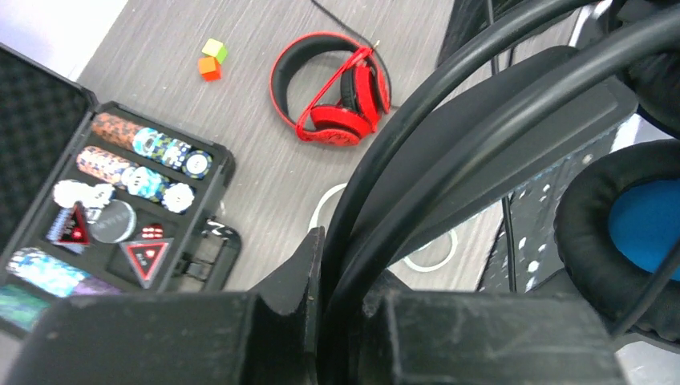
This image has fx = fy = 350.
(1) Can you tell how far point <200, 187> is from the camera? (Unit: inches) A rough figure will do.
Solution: Roughly 18 inches from the viewpoint.
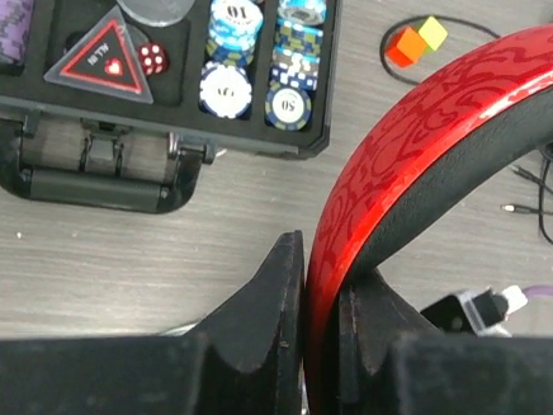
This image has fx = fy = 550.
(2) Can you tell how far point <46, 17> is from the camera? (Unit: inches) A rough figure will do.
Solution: Roughly 15 inches from the viewpoint.
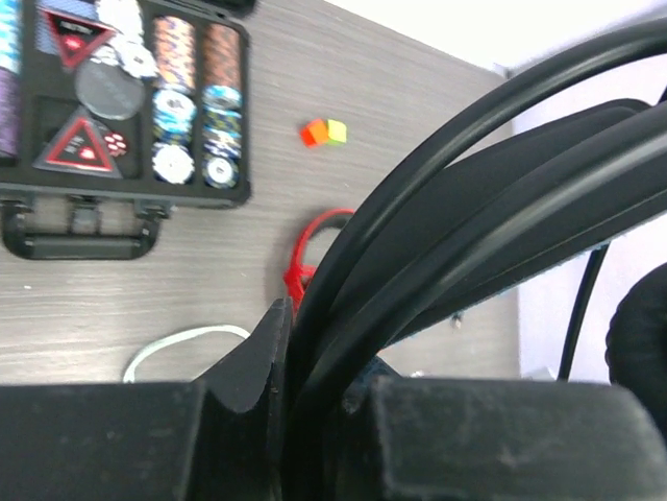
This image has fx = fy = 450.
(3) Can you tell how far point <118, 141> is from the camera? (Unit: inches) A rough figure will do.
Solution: Roughly 17 inches from the viewpoint.
